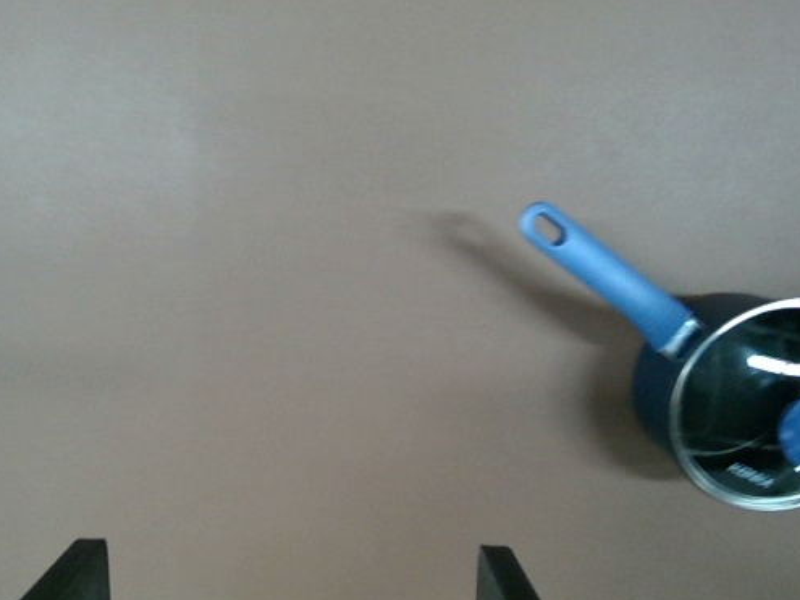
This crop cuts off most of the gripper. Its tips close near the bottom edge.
[request] Move the jaws to point at the pot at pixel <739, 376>: how far each way?
[reply] Just 320mm right and 10mm up.
[request] Say the move that gets the fingers lined up with the blue handle at pixel <653, 311>.
[reply] Adjust 247mm right and 60mm up.
[request] How far ahead of the fingertips is the pot, measured along the gripper's pointing direction?
[reply] Roughly 313mm ahead of the tips.
